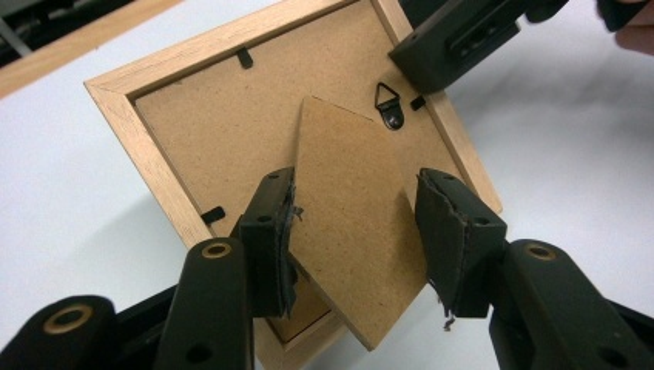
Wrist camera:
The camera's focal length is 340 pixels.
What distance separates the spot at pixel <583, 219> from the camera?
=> 0.165 m
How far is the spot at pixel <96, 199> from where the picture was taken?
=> 0.201 m
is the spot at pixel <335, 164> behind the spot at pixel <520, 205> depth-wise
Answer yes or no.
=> no
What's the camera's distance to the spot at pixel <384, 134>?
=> 0.121 m
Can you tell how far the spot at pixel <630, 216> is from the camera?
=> 0.163 m
